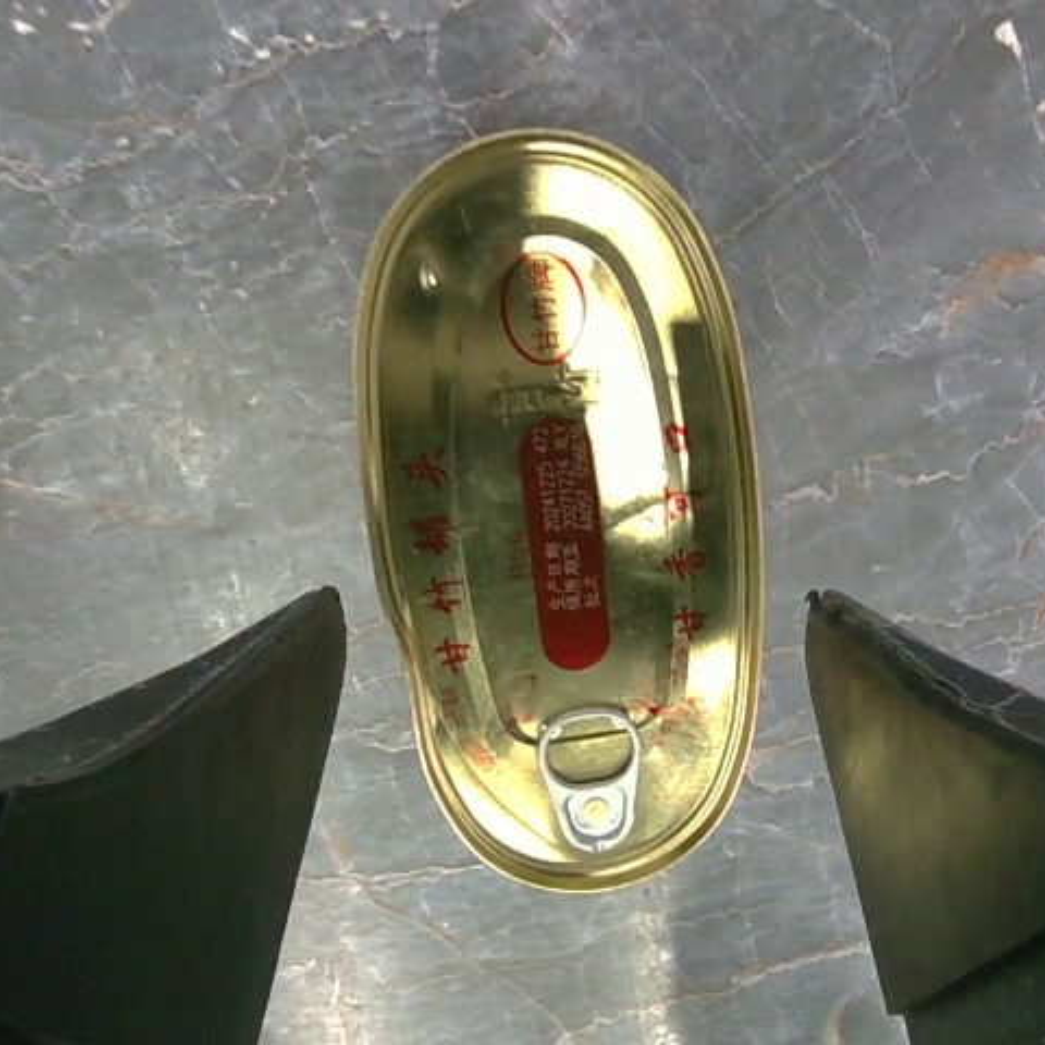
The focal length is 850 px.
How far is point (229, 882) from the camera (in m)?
0.101
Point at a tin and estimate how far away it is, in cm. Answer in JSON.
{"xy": [562, 469], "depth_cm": 15.9}
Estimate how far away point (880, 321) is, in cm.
19.8
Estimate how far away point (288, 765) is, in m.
0.121
